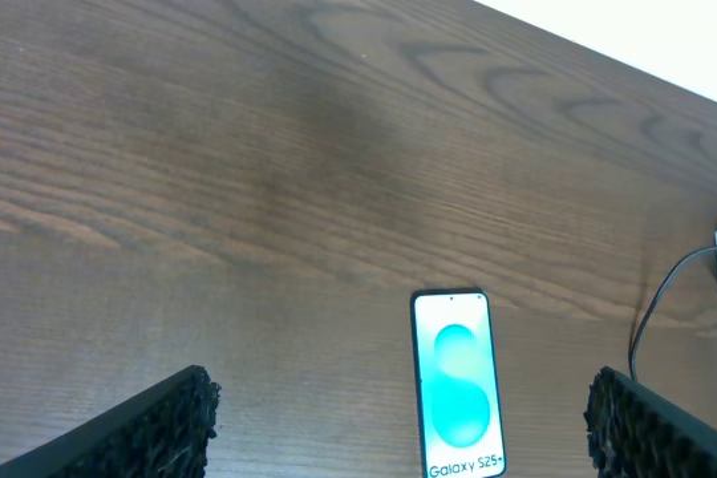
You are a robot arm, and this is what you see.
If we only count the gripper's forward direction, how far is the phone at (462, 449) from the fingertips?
approximately 174 mm

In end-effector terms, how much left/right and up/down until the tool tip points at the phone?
48 mm right; 243 mm down

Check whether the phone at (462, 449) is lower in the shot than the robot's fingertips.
yes

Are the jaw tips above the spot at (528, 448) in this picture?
yes

